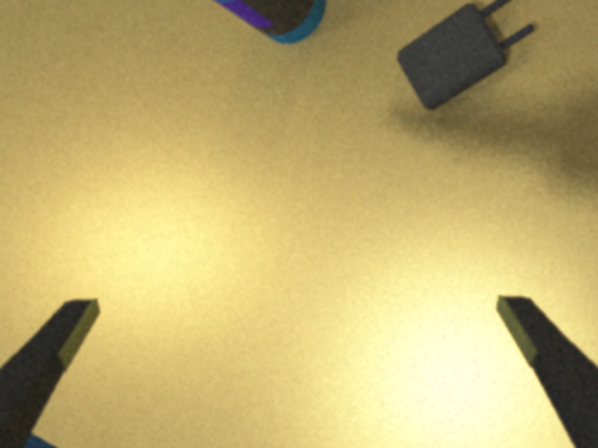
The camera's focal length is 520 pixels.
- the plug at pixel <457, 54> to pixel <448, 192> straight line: 6.7 cm.
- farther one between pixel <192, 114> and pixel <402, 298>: Pixel <192, 114>.
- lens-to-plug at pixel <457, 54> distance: 24.9 cm.
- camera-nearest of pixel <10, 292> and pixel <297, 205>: Pixel <297, 205>.
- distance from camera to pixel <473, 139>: 26.0 cm.
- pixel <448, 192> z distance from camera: 26.5 cm.
